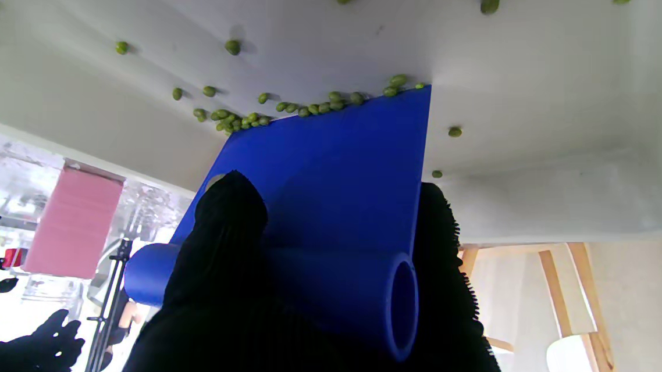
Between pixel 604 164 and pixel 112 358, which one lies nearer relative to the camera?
pixel 604 164

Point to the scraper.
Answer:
[333,172]

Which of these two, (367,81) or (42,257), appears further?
(42,257)

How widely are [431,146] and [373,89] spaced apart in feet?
0.197

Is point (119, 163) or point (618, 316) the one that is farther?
point (618, 316)

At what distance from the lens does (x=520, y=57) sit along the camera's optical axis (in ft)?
0.382

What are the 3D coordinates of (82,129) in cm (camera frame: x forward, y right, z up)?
(14.5, -11.8, 2.7)

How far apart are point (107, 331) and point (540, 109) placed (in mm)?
1421

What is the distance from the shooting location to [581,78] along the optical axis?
0.123m

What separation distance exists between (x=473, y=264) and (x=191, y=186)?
374 mm

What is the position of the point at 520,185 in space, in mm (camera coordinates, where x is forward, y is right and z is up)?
(190, 110, 0)

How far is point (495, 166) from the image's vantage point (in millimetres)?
194

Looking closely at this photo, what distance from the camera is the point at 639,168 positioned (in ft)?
0.513

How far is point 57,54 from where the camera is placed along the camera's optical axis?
5.32 inches

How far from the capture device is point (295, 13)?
0.108 m

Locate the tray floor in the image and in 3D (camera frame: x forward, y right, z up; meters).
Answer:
(531, 85), at (0.129, 0.078, 0.039)

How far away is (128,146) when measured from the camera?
0.516 feet

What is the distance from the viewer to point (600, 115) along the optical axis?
140 millimetres
